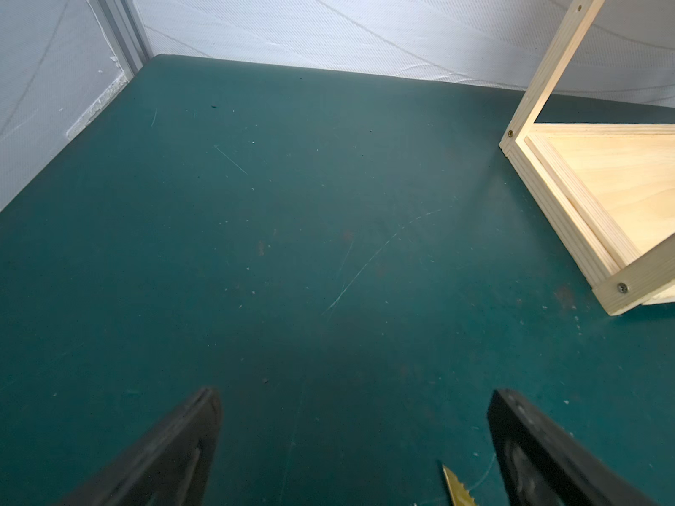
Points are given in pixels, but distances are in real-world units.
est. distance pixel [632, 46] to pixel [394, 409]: 0.468 m.
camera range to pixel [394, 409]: 0.150 m.
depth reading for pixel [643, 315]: 0.184 m.
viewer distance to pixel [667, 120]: 0.337 m.
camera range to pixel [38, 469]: 0.137 m.
